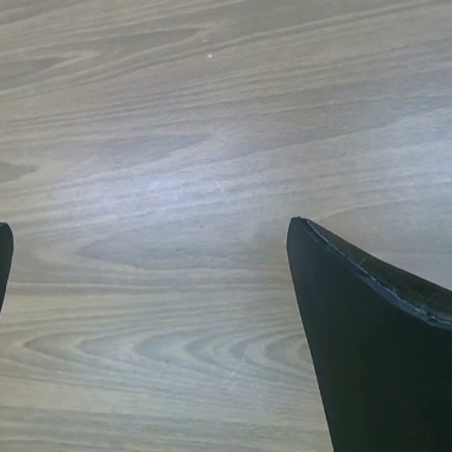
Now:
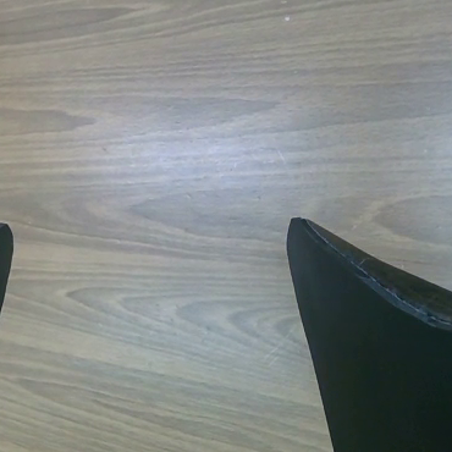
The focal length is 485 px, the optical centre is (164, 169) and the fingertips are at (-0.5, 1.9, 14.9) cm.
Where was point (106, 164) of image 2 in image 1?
[52, 209]
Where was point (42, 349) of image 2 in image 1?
[3, 406]
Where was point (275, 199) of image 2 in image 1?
[217, 226]
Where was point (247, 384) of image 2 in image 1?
[210, 413]
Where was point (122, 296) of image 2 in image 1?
[80, 339]
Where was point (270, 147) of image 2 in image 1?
[207, 177]
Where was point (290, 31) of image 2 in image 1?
[213, 67]
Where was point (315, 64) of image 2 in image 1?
[240, 95]
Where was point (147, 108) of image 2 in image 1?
[87, 151]
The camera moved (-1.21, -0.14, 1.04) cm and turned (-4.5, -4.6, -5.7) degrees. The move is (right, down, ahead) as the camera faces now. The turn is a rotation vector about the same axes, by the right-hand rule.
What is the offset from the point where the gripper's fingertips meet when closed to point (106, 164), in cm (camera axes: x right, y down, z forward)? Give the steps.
Same point in image 1: (52, 209)
Lens distortion: small
Without the rotation = (52, 209) rotated by (4.5, 4.6, 5.7) degrees = (91, 161)
Disparity in x = 91 - 106 = -15 px
Pixels from centre = 91 - 164 = -73 px
Depth = (focal length · move right - pixels from centre · move ahead) / disparity = (485 · (-1.21) - (-73) · 1.04) / (-15) = (-586.85 - (-75.92)) / (-15) = -510.93 / (-15) = 34.1 cm
Right of the camera = (x - centre x) · depth / focal length = (106 - 164) · 34.1 / 485 = -4.1 cm
Down from the camera = (y - centre y) · depth / focal length = (164 - 169) · 34.1 / 485 = -0.4 cm
From the fingertips = (right, down, depth) - fingertips = (-4.1, -0.4, 34.1) - (-0.5, 1.9, 14.9) = (-3.6, -2.3, 19.2) cm
Between the fingers? no
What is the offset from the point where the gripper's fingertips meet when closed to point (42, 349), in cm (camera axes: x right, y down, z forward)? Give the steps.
Same point in image 1: (3, 406)
Lens distortion: small
Without the rotation = (3, 406) rotated by (4.5, 4.6, 5.7) degrees = (30, 341)
Disparity in x = 30 - 42 = -12 px
Pixels from centre = 30 - 164 = -134 px
Depth = (focal length · move right - pixels from centre · move ahead) / disparity = (485 · (-1.21) - (-134) · 1.04) / (-12) = (-586.85 - (-139.36)) / (-12) = -447.49 / (-12) = 37.3 cm
Right of the camera ≈ -9.5 cm
Down from the camera ≈ 14.0 cm
From the fingertips = (right, down, depth) - fingertips = (-9.5, 14.0, 37.3) - (-0.5, 1.9, 14.9) = (-9.0, 12.1, 22.4) cm
Between the fingers? no
